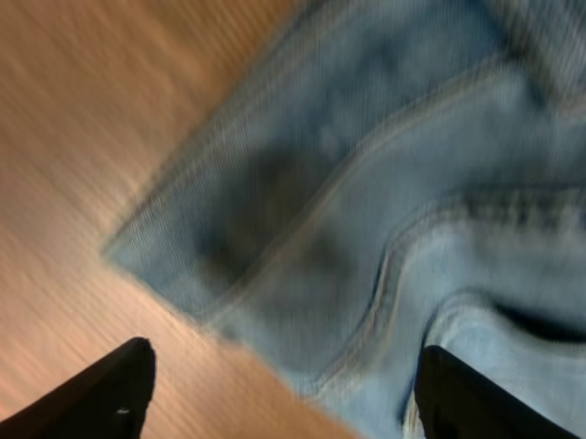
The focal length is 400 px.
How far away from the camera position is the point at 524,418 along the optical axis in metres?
0.061

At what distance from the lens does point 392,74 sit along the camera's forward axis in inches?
5.59

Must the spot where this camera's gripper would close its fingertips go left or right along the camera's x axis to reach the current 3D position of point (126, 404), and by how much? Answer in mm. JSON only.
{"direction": "left", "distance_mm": 32}

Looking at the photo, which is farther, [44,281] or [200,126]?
[44,281]

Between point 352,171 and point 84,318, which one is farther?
point 84,318

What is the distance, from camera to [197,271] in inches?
6.92

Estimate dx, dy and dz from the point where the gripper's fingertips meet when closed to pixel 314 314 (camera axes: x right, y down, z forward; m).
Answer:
(0.011, 0.008, 0.079)

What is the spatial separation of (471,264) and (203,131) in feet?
0.388

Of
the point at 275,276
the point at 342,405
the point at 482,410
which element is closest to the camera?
the point at 482,410

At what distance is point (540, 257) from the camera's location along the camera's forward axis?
153 mm

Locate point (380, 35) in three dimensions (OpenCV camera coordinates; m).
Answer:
(0.030, -0.064, 0.138)

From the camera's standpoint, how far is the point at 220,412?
0.664 ft

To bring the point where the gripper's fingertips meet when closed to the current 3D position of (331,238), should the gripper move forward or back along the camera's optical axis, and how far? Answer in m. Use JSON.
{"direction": "forward", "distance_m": 0.068}

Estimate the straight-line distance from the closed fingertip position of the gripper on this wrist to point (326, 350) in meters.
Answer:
0.089

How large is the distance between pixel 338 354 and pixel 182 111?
0.124 metres

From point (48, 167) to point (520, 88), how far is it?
0.607 feet

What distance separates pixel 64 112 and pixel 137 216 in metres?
0.050

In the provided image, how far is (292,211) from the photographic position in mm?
162

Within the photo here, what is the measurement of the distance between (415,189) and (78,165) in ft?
0.448

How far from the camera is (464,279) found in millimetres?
160

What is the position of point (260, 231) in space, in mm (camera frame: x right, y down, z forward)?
(-14, 5, 166)

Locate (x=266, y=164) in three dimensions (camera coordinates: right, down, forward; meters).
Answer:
(-0.010, -0.022, 0.157)

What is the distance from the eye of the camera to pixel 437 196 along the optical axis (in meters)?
0.152

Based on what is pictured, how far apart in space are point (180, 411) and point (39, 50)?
6.96 inches

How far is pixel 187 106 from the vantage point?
15.3 centimetres

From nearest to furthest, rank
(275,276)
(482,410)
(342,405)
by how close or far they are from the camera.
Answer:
(482,410), (275,276), (342,405)

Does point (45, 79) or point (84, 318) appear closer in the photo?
point (45, 79)
